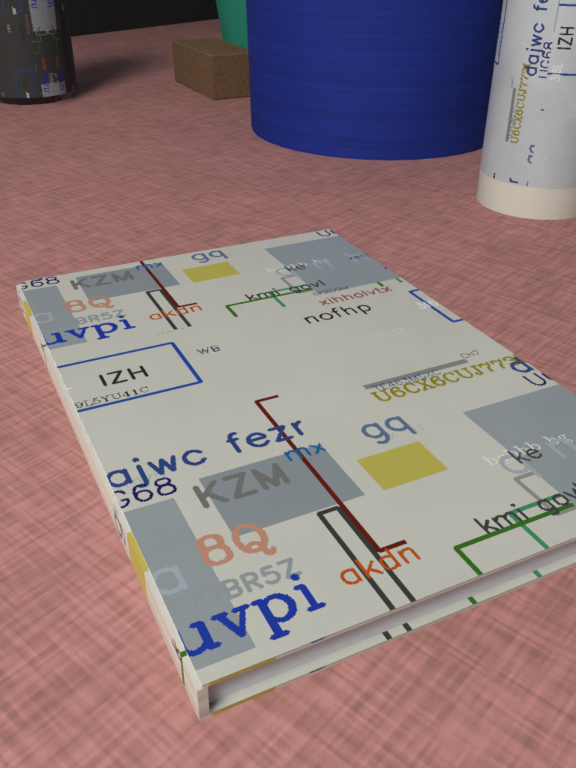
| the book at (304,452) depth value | 19 cm |
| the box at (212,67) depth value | 57 cm |
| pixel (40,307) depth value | 26 cm |
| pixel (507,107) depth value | 35 cm |
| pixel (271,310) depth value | 26 cm |
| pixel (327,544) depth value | 16 cm |
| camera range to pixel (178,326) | 25 cm |
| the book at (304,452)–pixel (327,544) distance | 3 cm |
